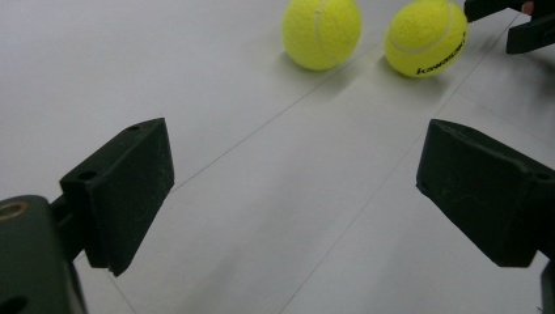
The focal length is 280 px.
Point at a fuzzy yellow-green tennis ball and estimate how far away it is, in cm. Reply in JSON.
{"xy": [322, 22], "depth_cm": 21.2}
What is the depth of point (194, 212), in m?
0.16
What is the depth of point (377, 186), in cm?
19.3
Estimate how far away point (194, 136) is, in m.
0.20
